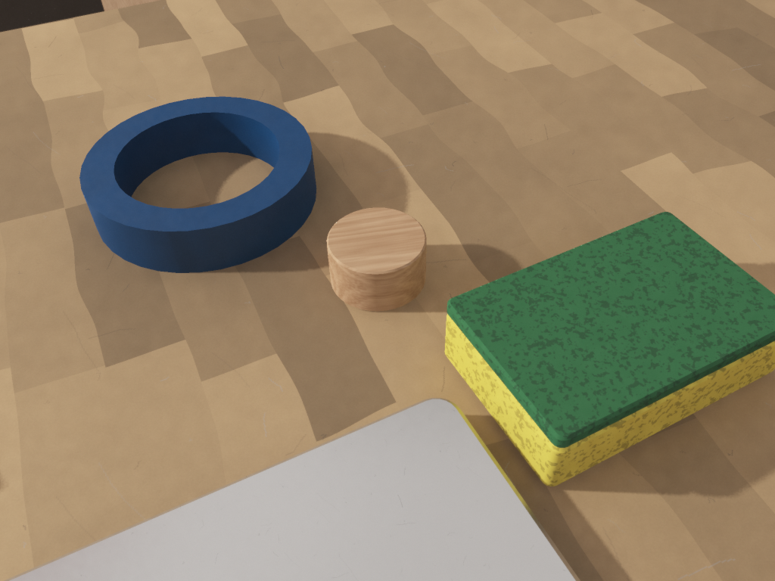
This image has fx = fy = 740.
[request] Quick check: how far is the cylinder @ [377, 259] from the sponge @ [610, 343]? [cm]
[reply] 9.5 cm
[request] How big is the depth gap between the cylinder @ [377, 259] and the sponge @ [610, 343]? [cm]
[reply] 4.3 cm
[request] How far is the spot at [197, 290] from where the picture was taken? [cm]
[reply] 31.5 cm
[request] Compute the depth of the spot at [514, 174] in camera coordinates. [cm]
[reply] 36.7 cm
